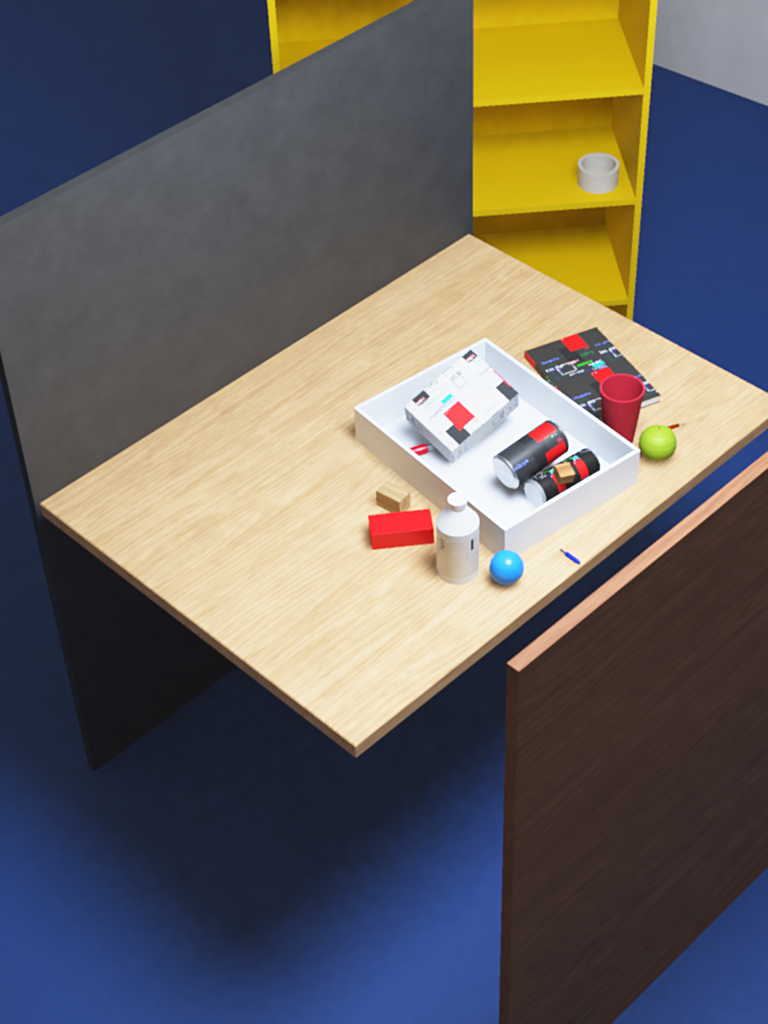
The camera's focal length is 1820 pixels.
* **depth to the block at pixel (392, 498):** 3.06 metres
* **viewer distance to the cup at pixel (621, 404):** 3.10 metres
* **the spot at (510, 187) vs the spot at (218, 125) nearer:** The spot at (218, 125)
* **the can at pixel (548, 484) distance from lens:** 3.05 metres
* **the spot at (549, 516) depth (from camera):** 3.00 metres
